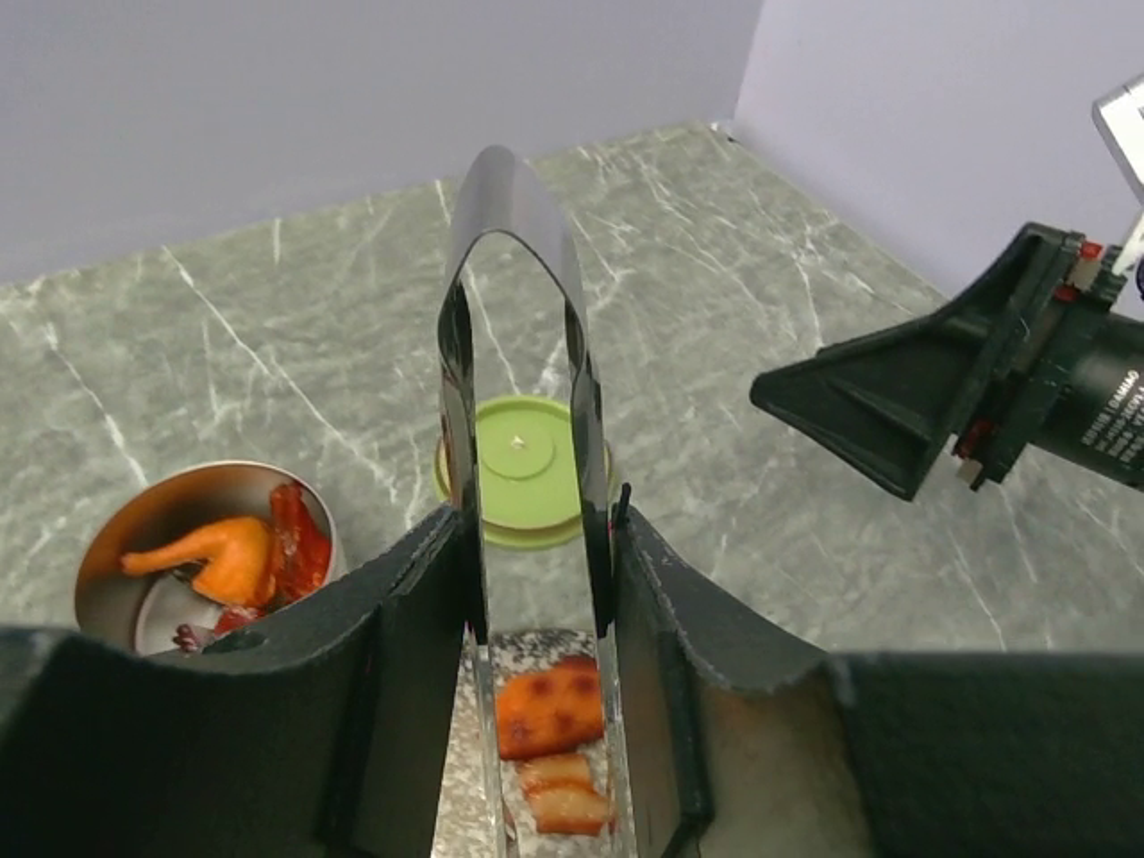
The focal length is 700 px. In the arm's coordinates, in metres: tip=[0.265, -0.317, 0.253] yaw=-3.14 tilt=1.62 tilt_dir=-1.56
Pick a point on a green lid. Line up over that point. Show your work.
Green lid: pixel (529, 499)
Spot straight below the gripper: (498, 806)
Error right in the picture ≈ 0.005 m
Error up in the picture ≈ 0.170 m
Picture right, in the arm's axes = (cos(yaw), sin(yaw)) = (cos(-3.14), sin(-3.14)) = (-1.000, -0.002)
Picture up, in the arm's axes = (-sin(yaw), cos(yaw)) = (0.002, -1.000)
Move = error right · picture right + error up · picture up = 0.005 · (-1.000, -0.002) + 0.170 · (0.002, -1.000) = (-0.005, -0.170) m
Target = tip + move = (0.265, -0.317) + (-0.005, -0.170) = (0.260, -0.487) m
Length of the move = √((-0.005)² + (-0.170)²) = 0.170 m
Already lined up (within 0.02 m)? 0.170 ≥ 0.02, so no
